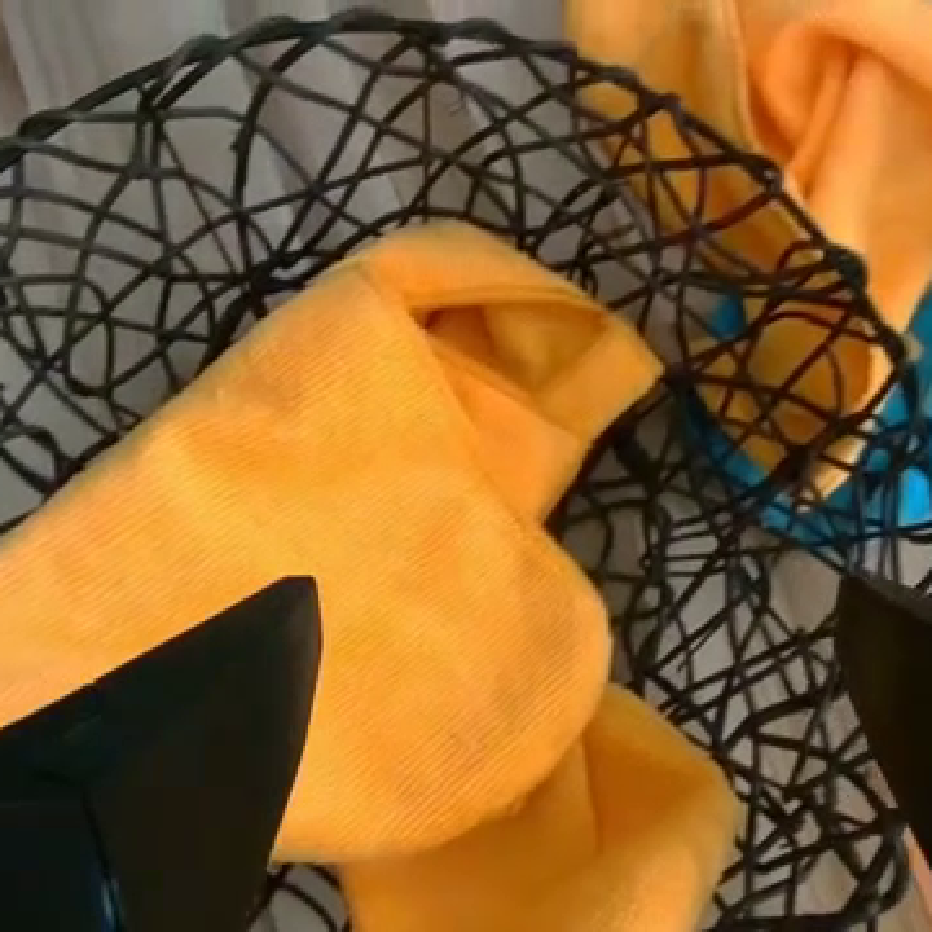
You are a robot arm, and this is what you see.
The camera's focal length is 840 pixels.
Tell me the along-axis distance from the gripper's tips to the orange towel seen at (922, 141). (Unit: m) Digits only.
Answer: 0.277
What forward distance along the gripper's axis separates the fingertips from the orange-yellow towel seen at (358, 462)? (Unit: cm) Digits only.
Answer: 14.0
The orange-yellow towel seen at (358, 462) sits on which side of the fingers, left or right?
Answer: left
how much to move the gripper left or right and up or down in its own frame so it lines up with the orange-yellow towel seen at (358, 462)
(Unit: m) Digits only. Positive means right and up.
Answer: -0.054, -0.030
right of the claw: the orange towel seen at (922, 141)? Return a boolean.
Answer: True
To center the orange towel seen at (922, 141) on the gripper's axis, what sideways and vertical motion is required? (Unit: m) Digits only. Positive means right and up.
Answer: 0.163, 0.061
